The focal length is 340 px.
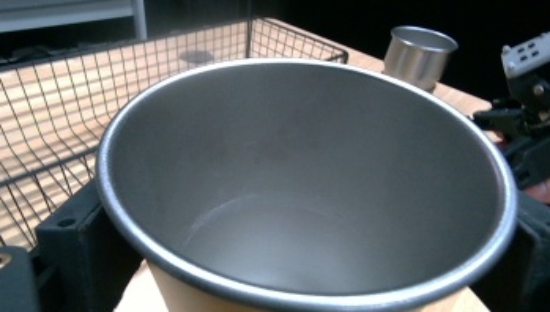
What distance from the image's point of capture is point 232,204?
0.402 feet

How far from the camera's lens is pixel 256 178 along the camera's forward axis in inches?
4.69

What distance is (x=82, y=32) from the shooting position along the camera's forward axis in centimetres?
196.2

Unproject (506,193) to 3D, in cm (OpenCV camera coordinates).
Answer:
(4.2, 0.7, 6.5)

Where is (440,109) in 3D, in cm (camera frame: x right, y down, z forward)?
(3.9, -1.1, 8.3)

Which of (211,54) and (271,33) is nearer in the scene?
(211,54)

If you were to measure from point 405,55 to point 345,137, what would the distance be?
0.35m

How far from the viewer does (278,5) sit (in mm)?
1531

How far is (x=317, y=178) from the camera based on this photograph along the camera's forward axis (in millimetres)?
118

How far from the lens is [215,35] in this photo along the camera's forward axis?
576 mm

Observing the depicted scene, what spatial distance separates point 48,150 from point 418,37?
0.45 meters

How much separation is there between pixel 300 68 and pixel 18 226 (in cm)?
24.5

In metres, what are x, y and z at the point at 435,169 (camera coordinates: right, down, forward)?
(0.038, 0.003, 0.085)

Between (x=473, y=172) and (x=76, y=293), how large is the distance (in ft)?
0.28

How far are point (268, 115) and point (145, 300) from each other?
16.5 cm

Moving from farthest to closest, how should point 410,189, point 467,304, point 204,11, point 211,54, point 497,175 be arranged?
point 204,11, point 211,54, point 467,304, point 410,189, point 497,175

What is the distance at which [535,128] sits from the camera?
0.28 m

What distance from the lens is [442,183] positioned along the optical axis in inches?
3.25

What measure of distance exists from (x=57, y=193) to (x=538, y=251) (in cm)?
29.5

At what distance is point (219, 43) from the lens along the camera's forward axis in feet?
1.80

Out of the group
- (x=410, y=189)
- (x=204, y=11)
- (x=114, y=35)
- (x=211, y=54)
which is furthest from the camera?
(x=204, y=11)

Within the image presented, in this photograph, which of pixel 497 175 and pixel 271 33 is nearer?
pixel 497 175

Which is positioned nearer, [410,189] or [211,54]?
[410,189]
